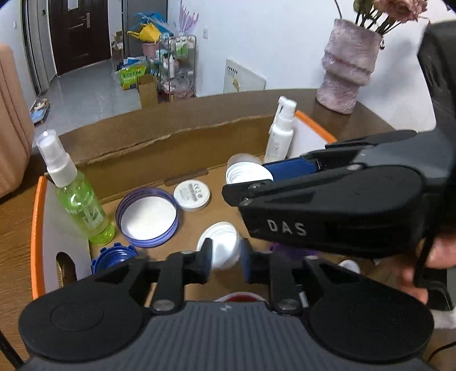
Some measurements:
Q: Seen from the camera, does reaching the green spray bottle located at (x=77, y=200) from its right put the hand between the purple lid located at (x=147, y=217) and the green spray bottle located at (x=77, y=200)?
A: yes
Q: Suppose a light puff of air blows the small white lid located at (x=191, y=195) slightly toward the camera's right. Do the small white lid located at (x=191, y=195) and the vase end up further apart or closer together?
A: closer together
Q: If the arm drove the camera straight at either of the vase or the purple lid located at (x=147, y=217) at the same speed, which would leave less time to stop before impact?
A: the purple lid
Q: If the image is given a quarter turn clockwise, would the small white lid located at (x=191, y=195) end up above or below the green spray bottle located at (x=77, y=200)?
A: below
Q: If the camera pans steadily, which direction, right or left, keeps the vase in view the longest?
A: right
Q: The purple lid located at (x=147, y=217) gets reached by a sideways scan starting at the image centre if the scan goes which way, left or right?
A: left
